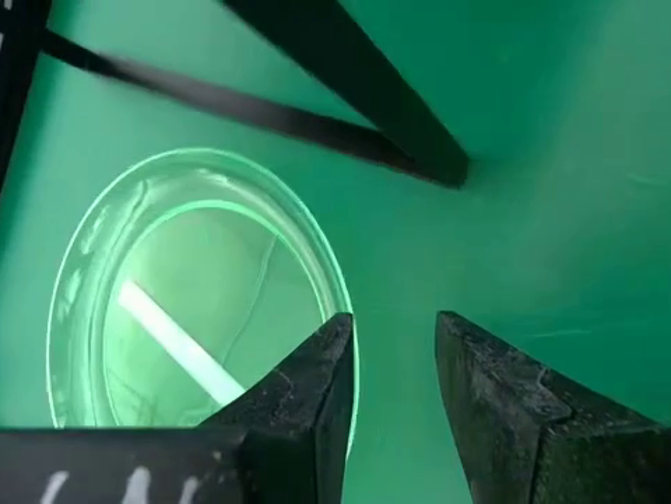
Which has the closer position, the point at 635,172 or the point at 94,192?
the point at 635,172

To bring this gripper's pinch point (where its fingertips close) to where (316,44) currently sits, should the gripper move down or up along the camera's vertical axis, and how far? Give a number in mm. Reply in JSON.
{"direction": "up", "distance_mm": 51}

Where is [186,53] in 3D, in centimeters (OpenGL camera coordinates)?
(-6.4, 8.5, -19.9)

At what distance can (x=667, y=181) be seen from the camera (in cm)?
11.0

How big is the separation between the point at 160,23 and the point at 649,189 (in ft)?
0.679

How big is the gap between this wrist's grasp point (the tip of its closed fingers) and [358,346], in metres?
0.043

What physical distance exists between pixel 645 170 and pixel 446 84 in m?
0.062

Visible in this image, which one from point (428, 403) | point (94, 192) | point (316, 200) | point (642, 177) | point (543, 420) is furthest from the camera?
point (94, 192)

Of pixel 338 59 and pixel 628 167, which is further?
pixel 628 167

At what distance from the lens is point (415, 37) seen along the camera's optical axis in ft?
0.481

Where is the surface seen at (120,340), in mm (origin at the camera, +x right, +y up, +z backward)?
(-98, -41, -212)

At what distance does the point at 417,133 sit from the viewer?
10.4 centimetres

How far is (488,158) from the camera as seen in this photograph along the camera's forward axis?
132 mm

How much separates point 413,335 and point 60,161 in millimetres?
211

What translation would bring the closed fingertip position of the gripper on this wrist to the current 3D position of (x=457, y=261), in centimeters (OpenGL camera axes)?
(2.1, 1.7, -2.6)

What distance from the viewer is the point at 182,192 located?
0.193m

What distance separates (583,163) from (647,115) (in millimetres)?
19

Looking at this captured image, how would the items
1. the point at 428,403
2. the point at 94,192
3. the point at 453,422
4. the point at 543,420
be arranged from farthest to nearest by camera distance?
the point at 94,192, the point at 428,403, the point at 453,422, the point at 543,420

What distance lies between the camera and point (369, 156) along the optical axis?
151 mm

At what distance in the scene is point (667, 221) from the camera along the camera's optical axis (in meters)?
0.109

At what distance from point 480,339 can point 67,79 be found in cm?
25.7

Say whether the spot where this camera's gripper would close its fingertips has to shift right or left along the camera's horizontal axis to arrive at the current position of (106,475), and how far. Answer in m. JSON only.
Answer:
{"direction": "left", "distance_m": 0.034}

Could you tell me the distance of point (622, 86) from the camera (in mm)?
116

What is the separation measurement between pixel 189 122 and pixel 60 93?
106mm

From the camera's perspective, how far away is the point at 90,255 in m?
0.225

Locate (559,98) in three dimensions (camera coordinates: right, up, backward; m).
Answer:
(0.063, 0.043, -0.124)

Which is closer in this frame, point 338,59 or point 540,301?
point 338,59
